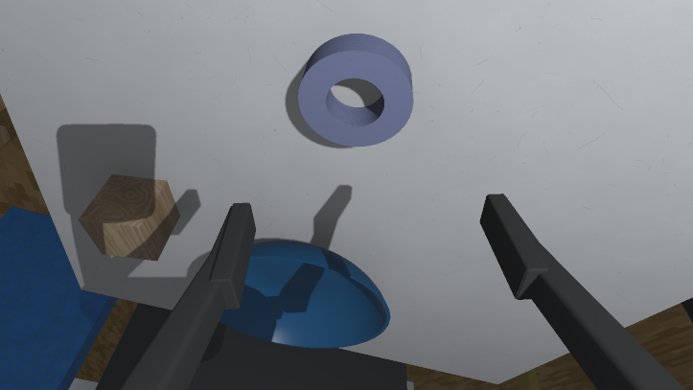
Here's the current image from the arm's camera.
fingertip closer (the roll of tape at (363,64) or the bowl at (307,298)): the roll of tape
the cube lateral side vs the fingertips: left
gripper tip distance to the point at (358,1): 4 inches
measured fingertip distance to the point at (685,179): 9 inches
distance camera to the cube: 11 inches
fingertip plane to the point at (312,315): 5 inches
